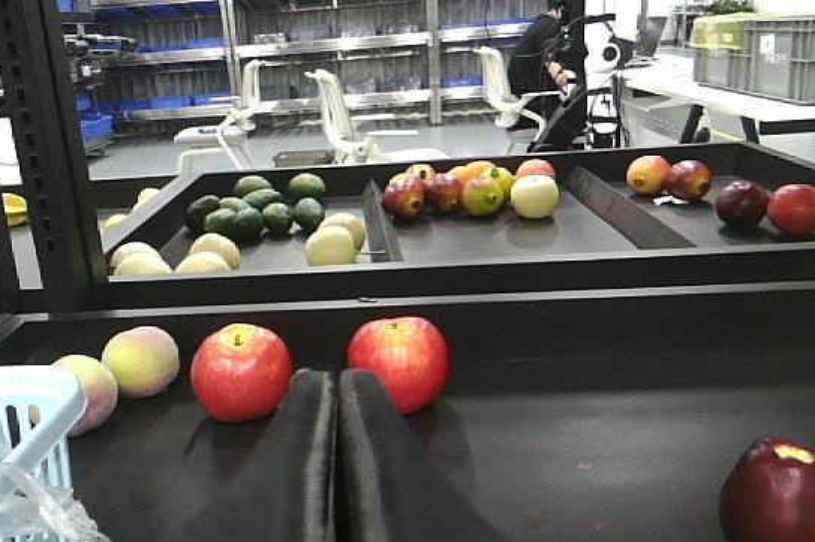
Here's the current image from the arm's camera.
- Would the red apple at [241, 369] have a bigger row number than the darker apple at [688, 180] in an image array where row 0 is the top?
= yes
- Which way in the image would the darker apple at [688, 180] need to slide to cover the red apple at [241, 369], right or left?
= left
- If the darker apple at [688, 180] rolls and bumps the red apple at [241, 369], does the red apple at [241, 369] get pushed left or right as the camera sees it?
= left
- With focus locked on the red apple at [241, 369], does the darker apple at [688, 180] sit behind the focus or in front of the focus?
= behind the focus
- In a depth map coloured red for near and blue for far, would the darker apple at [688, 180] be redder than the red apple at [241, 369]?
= no
